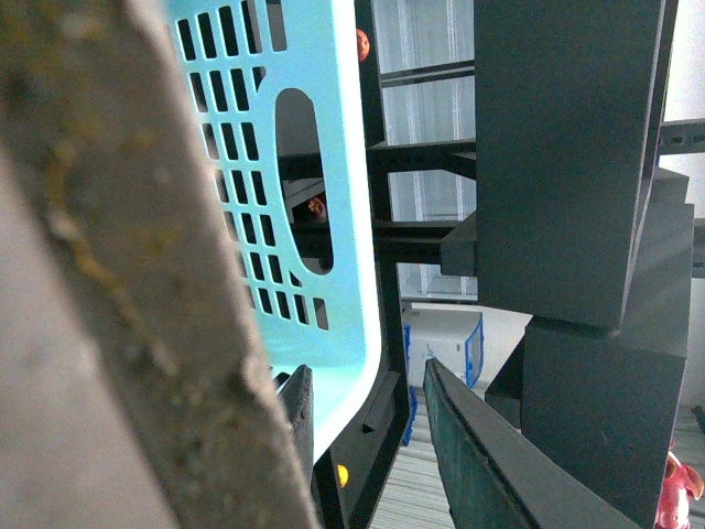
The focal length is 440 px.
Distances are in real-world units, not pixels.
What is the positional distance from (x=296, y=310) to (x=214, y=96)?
0.437ft

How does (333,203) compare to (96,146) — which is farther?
(333,203)

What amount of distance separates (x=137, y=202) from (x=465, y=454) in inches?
2.55

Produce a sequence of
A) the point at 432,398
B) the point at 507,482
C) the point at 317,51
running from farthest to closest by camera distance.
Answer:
1. the point at 317,51
2. the point at 432,398
3. the point at 507,482

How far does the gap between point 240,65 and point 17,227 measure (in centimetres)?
21.3

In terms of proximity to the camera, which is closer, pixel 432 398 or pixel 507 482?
pixel 507 482

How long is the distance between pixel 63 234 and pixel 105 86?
1.5 centimetres

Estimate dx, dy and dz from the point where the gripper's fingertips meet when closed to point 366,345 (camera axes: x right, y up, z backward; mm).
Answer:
(-2, -25, -154)

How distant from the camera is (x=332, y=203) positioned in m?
0.228

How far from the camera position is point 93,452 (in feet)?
0.143

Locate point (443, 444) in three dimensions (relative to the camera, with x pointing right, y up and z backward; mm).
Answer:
(18, -34, -85)

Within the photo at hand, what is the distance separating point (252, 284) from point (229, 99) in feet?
0.375

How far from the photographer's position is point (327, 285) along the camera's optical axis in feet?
0.831

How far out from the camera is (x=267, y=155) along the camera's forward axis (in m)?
0.240

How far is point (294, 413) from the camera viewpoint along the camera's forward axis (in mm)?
74

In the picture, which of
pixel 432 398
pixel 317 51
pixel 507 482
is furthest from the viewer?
pixel 317 51

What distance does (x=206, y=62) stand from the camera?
0.769 ft

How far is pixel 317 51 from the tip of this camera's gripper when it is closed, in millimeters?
153

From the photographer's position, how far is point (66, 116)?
0.135 ft

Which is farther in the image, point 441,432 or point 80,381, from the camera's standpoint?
point 441,432

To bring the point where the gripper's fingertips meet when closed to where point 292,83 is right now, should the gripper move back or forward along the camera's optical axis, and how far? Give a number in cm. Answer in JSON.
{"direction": "forward", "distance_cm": 11.0}

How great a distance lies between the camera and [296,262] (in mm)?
258

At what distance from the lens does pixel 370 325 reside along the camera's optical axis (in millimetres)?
253

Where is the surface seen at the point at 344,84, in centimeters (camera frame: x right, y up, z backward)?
(-0.3, 8.5, -19.9)

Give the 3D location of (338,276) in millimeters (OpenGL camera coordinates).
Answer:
(-7, -3, -247)
